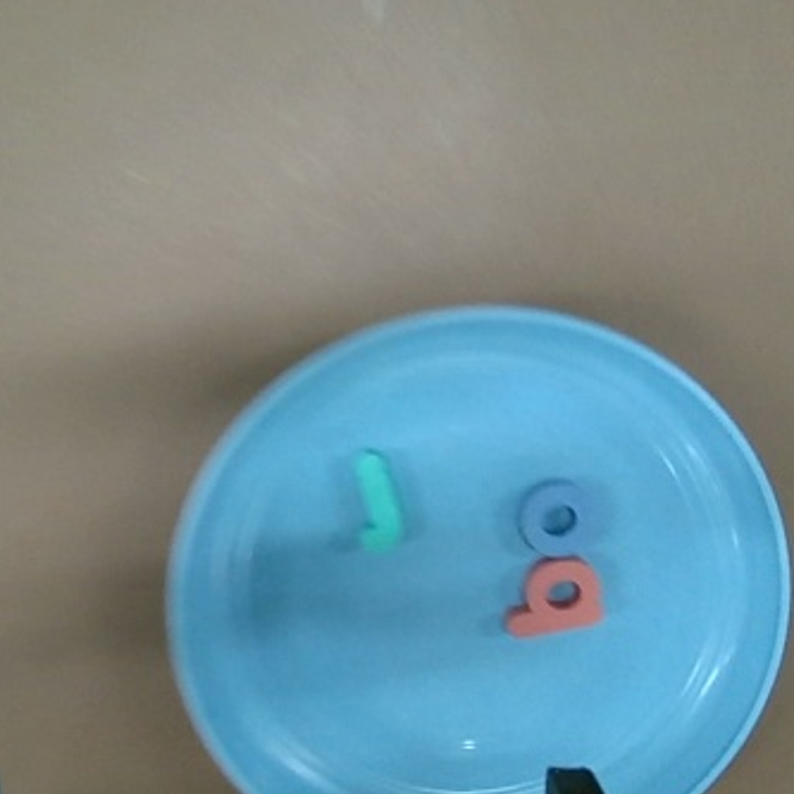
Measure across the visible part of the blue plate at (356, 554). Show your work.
Physical span ≈ 19.6 cm
Edges: (186, 705), (765, 483)
Span in pixels = sqrt((765 - 186)^2 + (705 - 483)^2) = 620 px
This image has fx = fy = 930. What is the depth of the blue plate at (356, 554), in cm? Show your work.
Depth = focal length * physical span / span in pixels = 930 * 19.6 / 620 = 29.4 cm
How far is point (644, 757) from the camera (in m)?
0.32
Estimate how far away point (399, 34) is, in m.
0.28
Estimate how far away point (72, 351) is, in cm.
30.0
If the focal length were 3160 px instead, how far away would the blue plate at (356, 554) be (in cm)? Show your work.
Depth = focal length * physical span / span in pixels = 3160 * 19.6 / 620 = 99.9 cm
